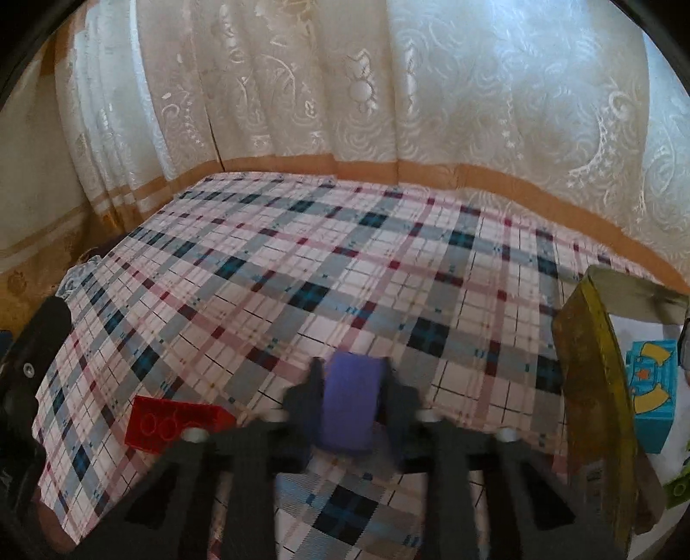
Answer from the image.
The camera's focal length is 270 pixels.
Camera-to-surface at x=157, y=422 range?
Approximately 100 mm.
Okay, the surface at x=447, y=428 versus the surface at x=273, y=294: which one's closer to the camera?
I'd say the surface at x=447, y=428.
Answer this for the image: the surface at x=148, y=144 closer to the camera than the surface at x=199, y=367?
no
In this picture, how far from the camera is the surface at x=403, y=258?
Depth: 201 mm.
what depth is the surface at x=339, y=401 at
The camera is 95 mm from the surface at x=339, y=401.
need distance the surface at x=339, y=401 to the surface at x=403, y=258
I'd say 135 mm.
